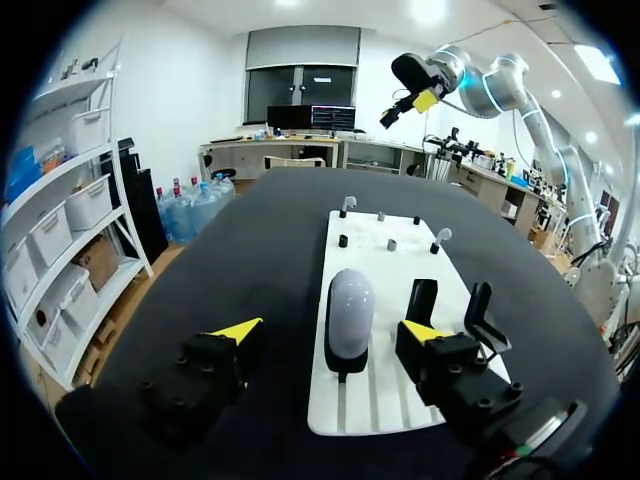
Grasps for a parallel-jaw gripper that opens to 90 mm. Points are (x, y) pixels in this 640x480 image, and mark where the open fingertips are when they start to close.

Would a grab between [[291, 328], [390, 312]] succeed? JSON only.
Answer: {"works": true}

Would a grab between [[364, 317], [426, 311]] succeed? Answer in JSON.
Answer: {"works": false, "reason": "finger_hits_object"}

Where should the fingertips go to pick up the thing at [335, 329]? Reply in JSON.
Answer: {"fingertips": [[309, 324], [383, 327]]}

